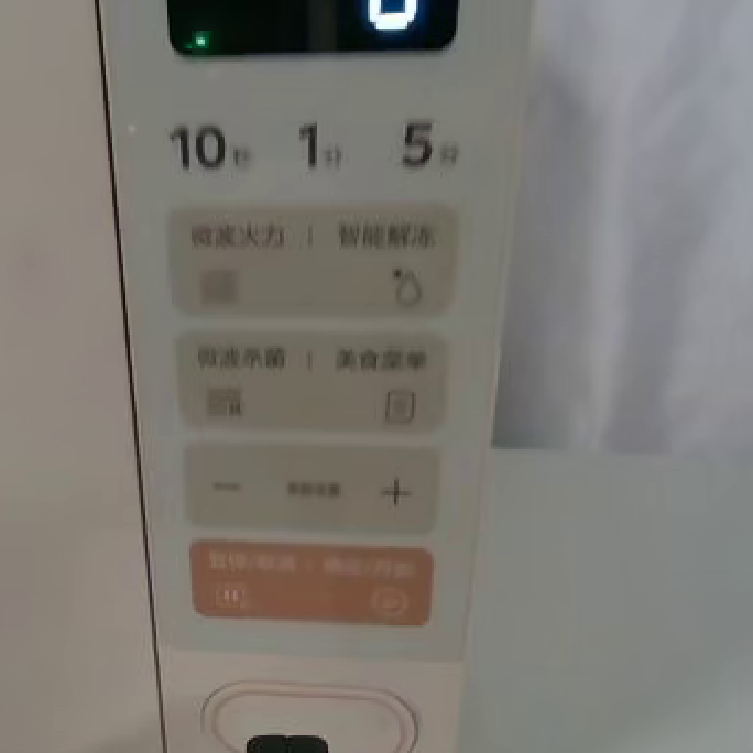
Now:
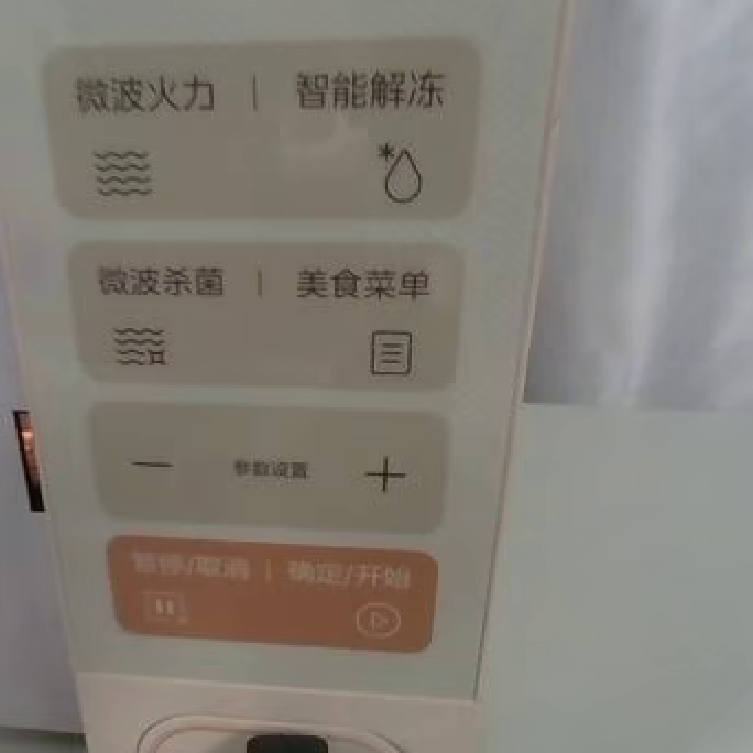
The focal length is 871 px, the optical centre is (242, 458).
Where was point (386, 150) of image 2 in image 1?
[397, 273]
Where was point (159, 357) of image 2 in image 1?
[237, 410]
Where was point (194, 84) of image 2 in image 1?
[270, 230]
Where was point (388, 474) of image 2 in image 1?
[398, 493]
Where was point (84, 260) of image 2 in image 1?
[189, 344]
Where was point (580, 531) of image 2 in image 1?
[548, 556]
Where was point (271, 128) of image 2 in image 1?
[321, 259]
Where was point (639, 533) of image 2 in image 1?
[598, 557]
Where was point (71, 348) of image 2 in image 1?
[174, 404]
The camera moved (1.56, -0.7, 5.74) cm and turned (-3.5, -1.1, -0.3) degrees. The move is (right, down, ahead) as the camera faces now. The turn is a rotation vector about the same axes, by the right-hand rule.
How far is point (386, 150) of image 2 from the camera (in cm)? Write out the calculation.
Same point in image 1: (397, 273)
Lens distortion: small
With the camera's turn undone = (397, 273) rotated by (3.5, 1.1, 0.3) degrees = (418, 217)
Parallax in y = 217 − 150 = 67 px
Pixels from centre = 217 − 458 = -241 px
Depth = (focal length × move down − pixels from centre × move ahead) / parallax = (871 × (-0.7) − (-241) × 5.74) / 67 = (-609.7 − (-1383.34)) / 67 = 773.64 / 67 = 11.5 cm
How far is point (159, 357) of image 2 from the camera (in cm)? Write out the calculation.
Same point in image 1: (237, 410)
Lens distortion: small
With the camera's turn undone = (237, 410) rotated by (3.5, 1.1, 0.3) degrees = (254, 356)
Parallax in x = 254 − 159 = 95 px
Pixels from centre = 254 − 242 = 12 px
Depth = (focal length × move right − pixels from centre × move ahead) / parallax = (871 × 1.56 − 12 × 5.74) / 95 = (1358.76 − 68.88) / 95 = 1289.88 / 95 = 13.6 cm
